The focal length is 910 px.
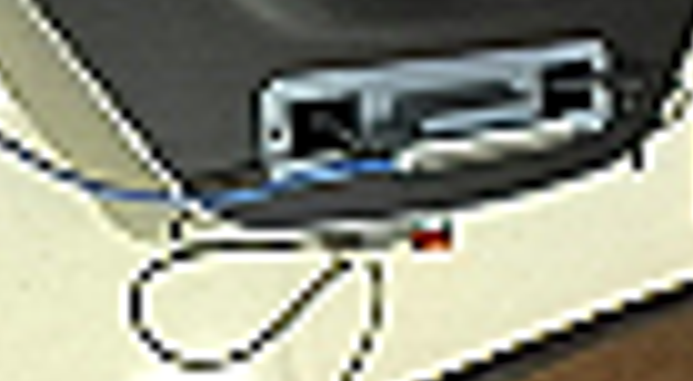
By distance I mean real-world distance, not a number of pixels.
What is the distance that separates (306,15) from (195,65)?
0.197 feet

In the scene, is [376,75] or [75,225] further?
[75,225]

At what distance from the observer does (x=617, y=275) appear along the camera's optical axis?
1.130 m

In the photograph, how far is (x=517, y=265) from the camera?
1.041 m

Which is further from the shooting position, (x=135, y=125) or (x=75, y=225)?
(x=75, y=225)

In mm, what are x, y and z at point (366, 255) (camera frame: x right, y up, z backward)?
(20, -65, -929)

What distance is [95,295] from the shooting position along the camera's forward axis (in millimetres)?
810

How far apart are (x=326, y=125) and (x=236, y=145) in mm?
48

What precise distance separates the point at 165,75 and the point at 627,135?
29.4cm

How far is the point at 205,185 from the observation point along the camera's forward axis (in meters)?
0.432

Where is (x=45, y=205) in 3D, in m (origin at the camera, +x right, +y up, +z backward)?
(-0.256, -0.012, -0.768)

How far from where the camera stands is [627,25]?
54.8cm

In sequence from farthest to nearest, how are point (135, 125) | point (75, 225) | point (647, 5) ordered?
point (75, 225) > point (647, 5) > point (135, 125)

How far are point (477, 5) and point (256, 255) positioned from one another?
0.436 meters

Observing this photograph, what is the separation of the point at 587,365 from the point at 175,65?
895 mm

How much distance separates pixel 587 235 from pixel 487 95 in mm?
624

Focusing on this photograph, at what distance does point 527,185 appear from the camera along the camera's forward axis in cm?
53.2

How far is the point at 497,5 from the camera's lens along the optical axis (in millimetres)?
491

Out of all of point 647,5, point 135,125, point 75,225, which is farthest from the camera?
point 75,225

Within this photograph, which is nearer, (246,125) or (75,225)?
(246,125)

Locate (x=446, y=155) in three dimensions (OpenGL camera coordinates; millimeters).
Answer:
(50, 18, -460)

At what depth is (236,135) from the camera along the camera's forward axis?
43.6cm

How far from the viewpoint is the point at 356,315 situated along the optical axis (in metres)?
0.944
